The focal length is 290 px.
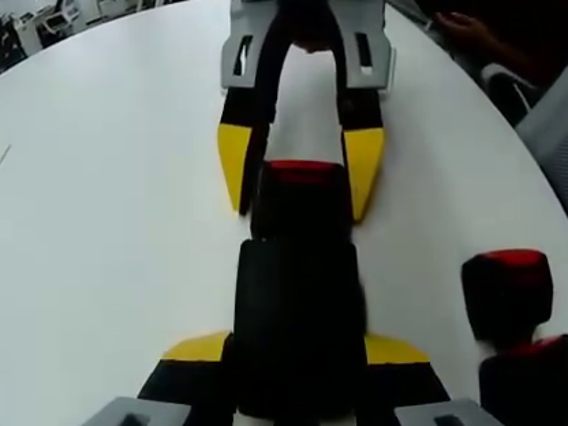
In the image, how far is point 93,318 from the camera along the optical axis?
0.129 metres

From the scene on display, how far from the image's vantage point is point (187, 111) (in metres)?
0.225

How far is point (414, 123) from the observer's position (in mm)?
210

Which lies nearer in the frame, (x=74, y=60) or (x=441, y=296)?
(x=441, y=296)

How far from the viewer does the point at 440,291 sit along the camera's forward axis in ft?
0.443

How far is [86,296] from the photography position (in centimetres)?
13.6

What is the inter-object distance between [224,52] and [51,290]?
18.6 centimetres

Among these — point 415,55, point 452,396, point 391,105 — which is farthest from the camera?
point 415,55

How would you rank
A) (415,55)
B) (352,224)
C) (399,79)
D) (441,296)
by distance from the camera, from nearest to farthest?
(441,296) < (352,224) < (399,79) < (415,55)

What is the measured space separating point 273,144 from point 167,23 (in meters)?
0.384

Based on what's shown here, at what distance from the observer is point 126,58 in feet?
1.028

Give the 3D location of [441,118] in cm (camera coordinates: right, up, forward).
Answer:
(13.8, 8.2, 21.6)

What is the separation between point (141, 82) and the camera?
26.4 cm

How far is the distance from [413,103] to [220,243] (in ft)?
0.663

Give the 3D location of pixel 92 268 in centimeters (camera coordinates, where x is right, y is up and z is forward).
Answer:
(-11.7, -3.5, 14.6)

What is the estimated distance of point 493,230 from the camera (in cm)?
15.3

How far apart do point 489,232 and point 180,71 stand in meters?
0.317

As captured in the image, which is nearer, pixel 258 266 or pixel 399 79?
pixel 258 266

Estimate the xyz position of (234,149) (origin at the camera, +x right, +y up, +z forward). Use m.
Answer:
(-0.027, 0.034, 0.151)

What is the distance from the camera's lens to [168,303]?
136 mm

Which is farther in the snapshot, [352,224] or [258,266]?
[352,224]

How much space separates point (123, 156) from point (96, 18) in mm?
4836

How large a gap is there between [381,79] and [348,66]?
1.9 cm
